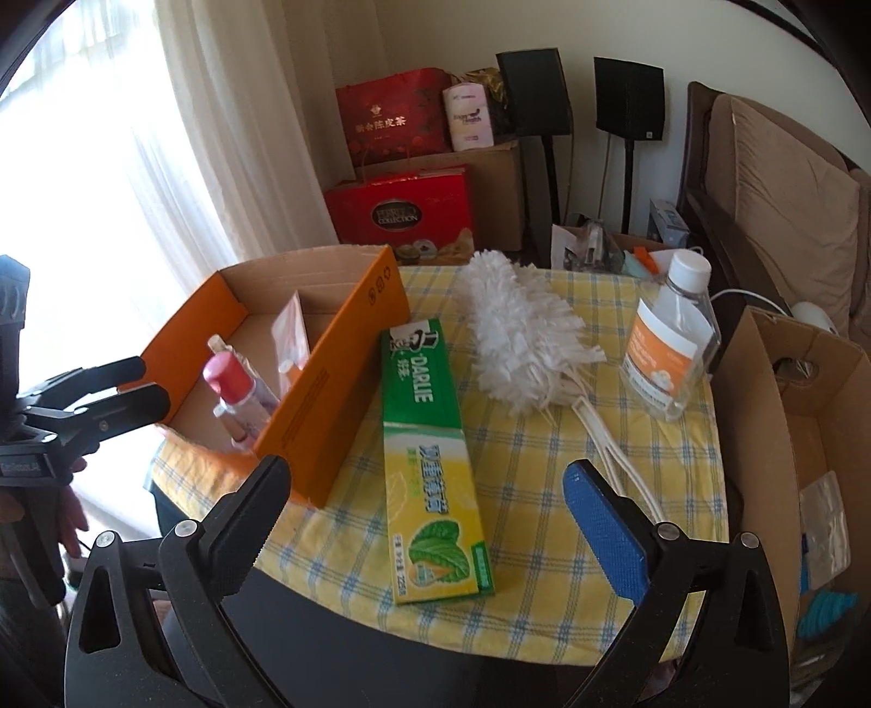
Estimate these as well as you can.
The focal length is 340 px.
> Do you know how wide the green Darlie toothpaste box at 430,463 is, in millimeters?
54 millimeters
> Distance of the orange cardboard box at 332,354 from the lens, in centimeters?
24.4 centimeters
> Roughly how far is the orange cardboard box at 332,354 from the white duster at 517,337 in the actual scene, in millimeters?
141 millimeters
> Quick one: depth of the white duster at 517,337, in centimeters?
25.1 centimeters
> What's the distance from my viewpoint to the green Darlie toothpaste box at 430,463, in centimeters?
20.4 centimeters
